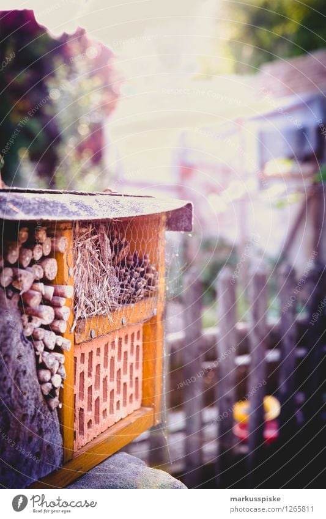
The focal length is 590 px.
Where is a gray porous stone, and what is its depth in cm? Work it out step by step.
Location: (125, 475)
Edge pixels: (69, 485), (185, 486)
Size in the image = √((185 − 69)² + (486 − 485)²) = 116 px
Real size ≈ 25.2 cm
Depth = focal length × real size ÷ size in the image = 590 × 25.2 ÷ 116 = 128.2 cm
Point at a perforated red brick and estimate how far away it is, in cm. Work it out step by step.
Location: (107, 382)
Edge pixels: (76, 449), (128, 327)
Size in the image = √((128 − 76)² + (449 − 327)²) = 133 px
Real size ≈ 29.1 cm
Depth = focal length × real size ÷ size in the image = 590 × 29.1 ÷ 133 = 129.1 cm
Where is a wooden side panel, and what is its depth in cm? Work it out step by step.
Location: (68, 355)
Edge pixels: (65, 225), (68, 458)
Size in the image = √((68 − 65)² + (458 − 225)²) = 233 px
Real size ≈ 45.2 cm
Depth = focal length × real size ÷ size in the image = 590 × 45.2 ÷ 233 = 114.5 cm
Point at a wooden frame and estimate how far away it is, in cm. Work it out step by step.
Location: (148, 362)
Edge pixels: (70, 482), (148, 216)
Size in the image = √((148 − 70)² + (482 − 216)²) = 277 px
Real size ≈ 62.1 cm
Depth = focal length × real size ÷ size in the image = 590 × 62.1 ÷ 277 = 132.3 cm
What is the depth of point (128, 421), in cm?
135.0
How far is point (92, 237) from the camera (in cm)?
117.8
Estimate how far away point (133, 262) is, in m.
1.32
